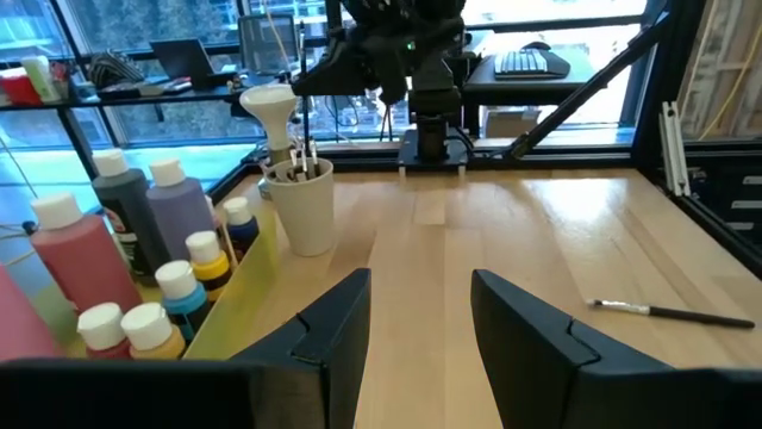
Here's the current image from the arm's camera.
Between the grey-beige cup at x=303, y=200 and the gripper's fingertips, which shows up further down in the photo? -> In the photo, the gripper's fingertips appear further down.
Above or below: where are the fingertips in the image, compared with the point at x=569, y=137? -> The fingertips appear below the point at x=569, y=137 in the image.
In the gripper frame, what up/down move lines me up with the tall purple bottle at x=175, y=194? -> The gripper should go 48 millimetres down.
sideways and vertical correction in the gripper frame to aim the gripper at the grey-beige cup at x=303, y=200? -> Go 107 millimetres left and 79 millimetres down.
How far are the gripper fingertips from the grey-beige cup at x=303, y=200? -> It measures 359 millimetres.
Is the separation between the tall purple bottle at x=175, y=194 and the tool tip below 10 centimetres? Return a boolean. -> False
